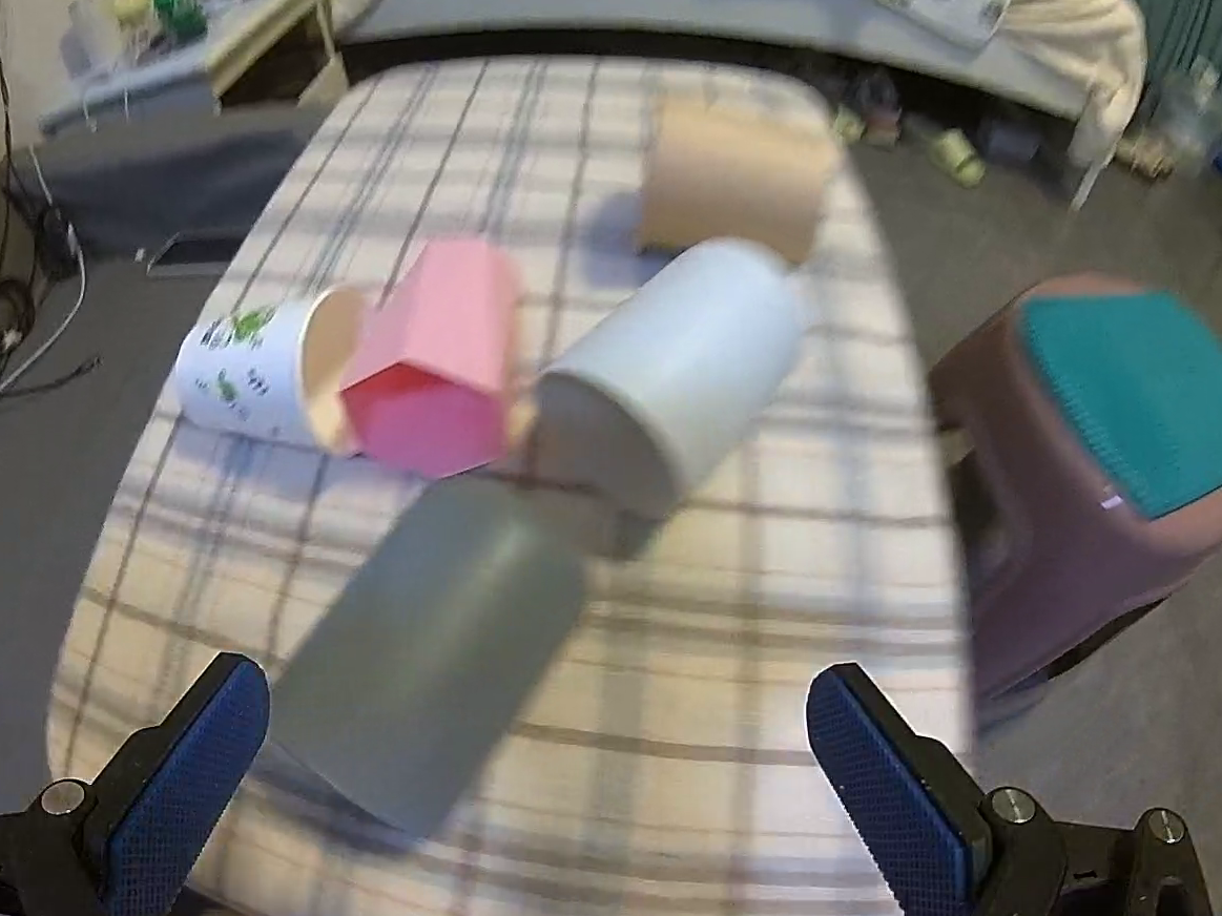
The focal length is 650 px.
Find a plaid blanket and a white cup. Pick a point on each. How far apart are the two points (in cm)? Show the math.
Plaid blanket: at (655, 847), depth ≈ 19.4 cm
White cup: at (660, 392), depth ≈ 20.8 cm
Offset across the image ≈ 15.5 cm
Depth offset = 20.8 − 19.4 = 1.4 cm
Distance = √(offset across the image² + depth offset²) = √(15.5² + 1.4²) = 15.6 cm
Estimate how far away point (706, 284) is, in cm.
23.1
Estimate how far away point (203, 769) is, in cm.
8.2
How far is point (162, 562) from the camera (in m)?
0.260
